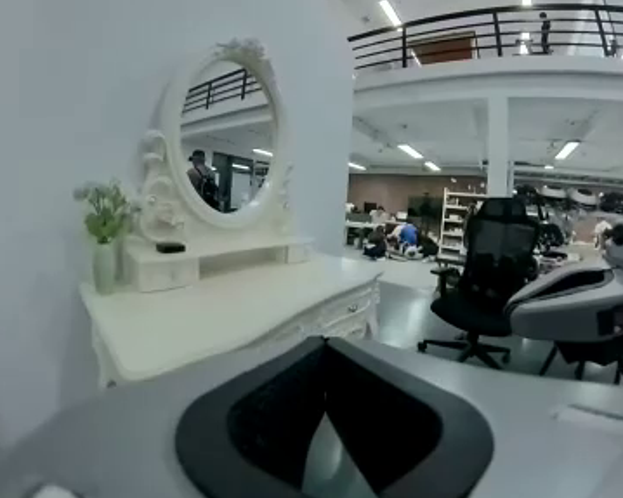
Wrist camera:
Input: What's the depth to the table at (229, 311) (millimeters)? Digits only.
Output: 614
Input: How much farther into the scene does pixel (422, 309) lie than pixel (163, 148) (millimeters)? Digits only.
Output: 1971
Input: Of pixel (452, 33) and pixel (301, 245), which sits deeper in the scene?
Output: pixel (452, 33)
